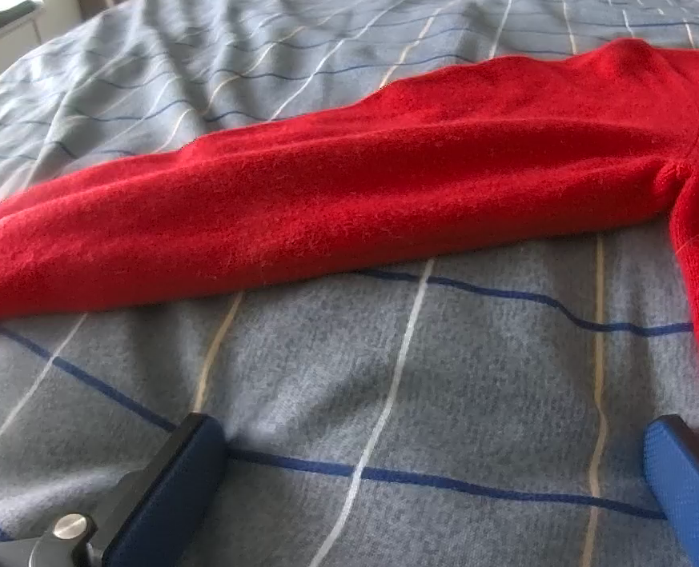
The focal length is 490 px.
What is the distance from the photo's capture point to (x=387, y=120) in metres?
0.18

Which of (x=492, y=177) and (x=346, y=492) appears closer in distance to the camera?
(x=346, y=492)

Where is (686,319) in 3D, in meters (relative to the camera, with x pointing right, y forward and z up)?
(0.077, 0.095, -0.009)

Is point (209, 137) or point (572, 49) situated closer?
point (209, 137)

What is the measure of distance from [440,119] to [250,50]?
18.2cm

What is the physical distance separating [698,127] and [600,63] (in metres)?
0.07

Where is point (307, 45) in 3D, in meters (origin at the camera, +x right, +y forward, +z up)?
(-0.031, 0.288, 0.150)

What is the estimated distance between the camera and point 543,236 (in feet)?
0.40

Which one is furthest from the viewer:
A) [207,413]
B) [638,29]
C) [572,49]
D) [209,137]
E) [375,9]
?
[375,9]

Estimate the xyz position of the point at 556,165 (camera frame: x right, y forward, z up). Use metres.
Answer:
(0.060, 0.132, 0.035)

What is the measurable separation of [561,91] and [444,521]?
18.2 cm

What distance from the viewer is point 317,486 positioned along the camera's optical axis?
82 mm

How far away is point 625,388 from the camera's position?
0.09m

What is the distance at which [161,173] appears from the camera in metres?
0.14

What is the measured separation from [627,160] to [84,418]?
16.1cm

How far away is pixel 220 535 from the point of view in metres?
0.08

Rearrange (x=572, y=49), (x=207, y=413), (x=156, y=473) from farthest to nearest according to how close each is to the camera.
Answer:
(x=572, y=49)
(x=207, y=413)
(x=156, y=473)

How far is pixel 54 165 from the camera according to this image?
8.08 inches

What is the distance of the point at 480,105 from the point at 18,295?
176 millimetres

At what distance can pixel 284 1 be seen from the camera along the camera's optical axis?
45.1 centimetres

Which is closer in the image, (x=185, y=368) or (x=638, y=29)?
(x=185, y=368)

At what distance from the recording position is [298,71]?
25.4 cm

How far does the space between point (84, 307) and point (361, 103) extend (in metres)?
0.13
